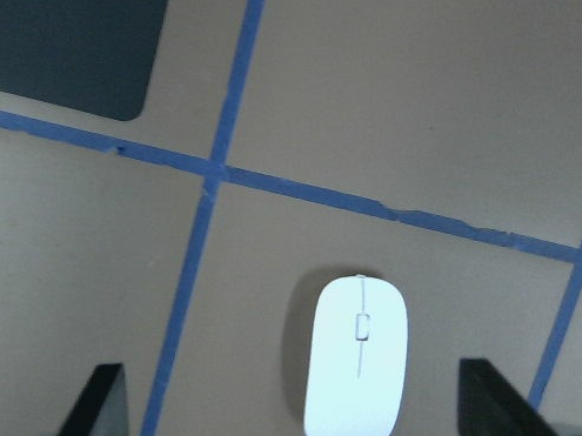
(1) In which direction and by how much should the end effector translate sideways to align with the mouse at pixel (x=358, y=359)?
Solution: Right: 5.3cm
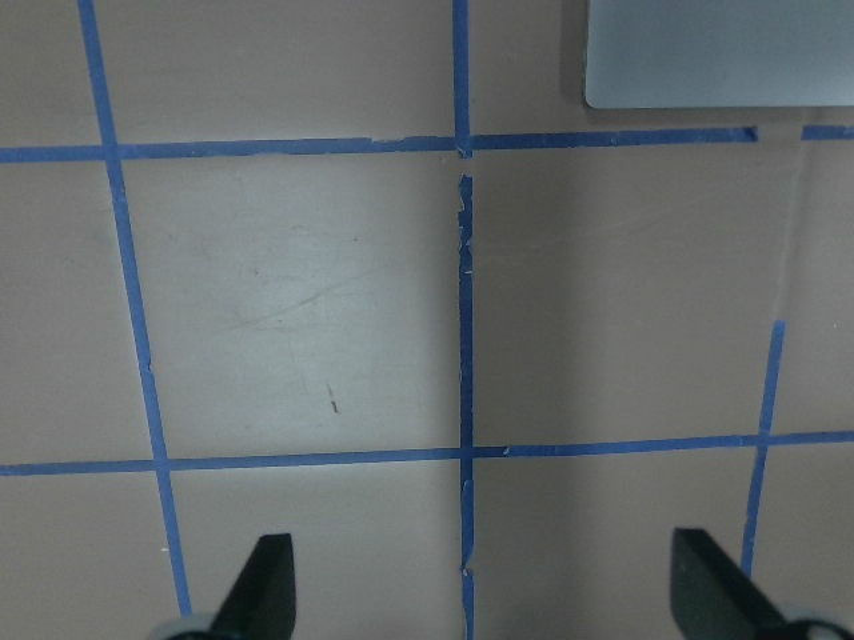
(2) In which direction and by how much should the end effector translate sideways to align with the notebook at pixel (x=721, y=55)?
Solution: Right: 17.7cm
